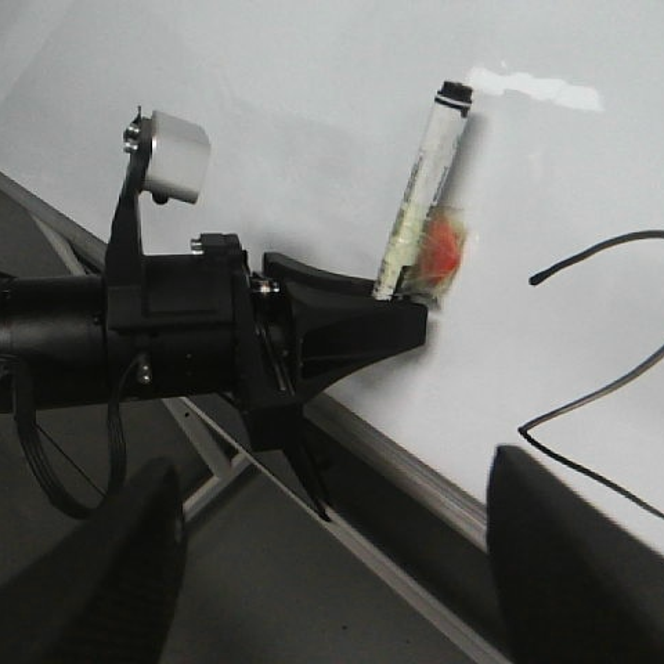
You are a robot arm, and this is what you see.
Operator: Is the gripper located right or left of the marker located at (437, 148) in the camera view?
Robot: left
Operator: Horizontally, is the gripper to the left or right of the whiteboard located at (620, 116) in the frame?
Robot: left
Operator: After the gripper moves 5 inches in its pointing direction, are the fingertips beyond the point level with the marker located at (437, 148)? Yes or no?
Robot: No.
